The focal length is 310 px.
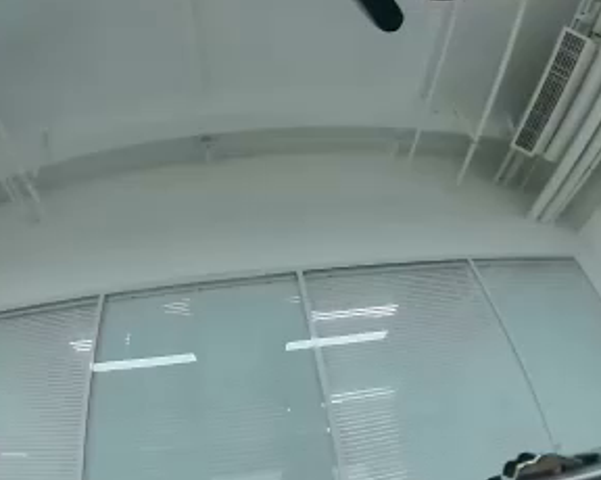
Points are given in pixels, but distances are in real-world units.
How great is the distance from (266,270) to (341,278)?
392 mm

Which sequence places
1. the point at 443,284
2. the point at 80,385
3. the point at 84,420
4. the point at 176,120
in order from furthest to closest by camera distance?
1. the point at 176,120
2. the point at 443,284
3. the point at 80,385
4. the point at 84,420

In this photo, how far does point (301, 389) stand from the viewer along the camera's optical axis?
119.4 cm

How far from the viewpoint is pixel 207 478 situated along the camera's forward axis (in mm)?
908

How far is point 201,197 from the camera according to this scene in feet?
6.604

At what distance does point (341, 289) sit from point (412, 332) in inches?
16.23

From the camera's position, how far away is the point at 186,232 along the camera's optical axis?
1.779m

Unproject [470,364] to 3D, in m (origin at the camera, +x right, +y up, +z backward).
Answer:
(0.832, -0.555, -1.340)

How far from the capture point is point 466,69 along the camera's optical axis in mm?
1940

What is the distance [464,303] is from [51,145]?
8.714 feet

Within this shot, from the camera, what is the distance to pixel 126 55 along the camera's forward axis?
1611 millimetres

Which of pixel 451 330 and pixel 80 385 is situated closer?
pixel 80 385

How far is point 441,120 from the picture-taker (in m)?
2.191

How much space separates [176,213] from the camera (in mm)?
1889

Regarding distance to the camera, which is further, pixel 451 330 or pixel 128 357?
pixel 451 330

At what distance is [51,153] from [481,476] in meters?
2.954

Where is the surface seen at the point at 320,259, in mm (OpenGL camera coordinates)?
(107, -104, -1700)

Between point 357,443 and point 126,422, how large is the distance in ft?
3.173

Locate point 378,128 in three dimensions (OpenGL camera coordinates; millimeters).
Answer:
(569, 829, -2343)

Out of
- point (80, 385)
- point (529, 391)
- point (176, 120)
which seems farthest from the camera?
point (176, 120)

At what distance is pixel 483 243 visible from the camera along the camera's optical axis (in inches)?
76.13

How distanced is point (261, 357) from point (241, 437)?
0.356 m

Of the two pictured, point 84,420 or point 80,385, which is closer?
point 84,420
